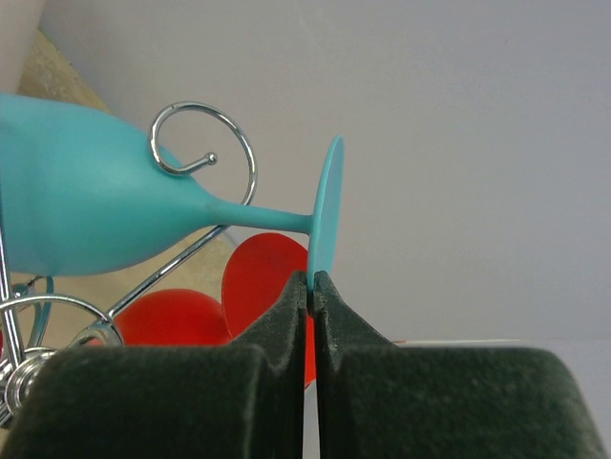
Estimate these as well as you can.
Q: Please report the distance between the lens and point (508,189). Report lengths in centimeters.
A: 40.8 cm.
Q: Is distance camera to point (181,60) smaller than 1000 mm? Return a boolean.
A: True
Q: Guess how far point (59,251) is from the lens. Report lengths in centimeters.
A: 14.2 cm.
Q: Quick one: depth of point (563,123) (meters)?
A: 0.341 m.
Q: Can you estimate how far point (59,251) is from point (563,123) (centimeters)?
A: 39.9 cm.
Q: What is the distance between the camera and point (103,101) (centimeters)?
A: 48.2 cm.
